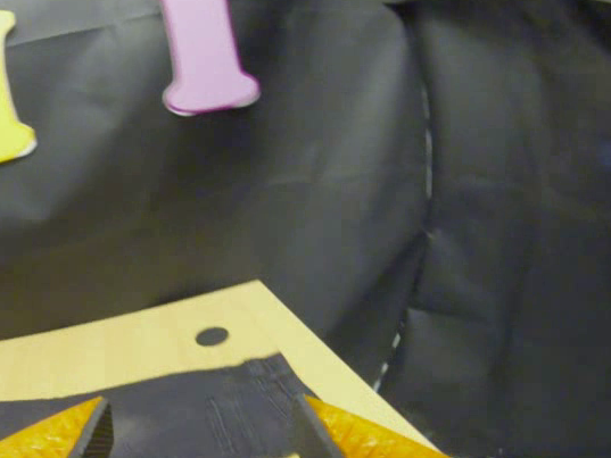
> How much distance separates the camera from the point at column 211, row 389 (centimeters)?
Around 38.1cm.
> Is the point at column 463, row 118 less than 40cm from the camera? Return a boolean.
False
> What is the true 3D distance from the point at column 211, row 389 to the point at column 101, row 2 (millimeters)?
Around 650mm.
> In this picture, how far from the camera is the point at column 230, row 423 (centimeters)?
Around 32.4cm.
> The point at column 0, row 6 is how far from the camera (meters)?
Around 0.311m.
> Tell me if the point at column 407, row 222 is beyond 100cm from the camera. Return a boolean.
False
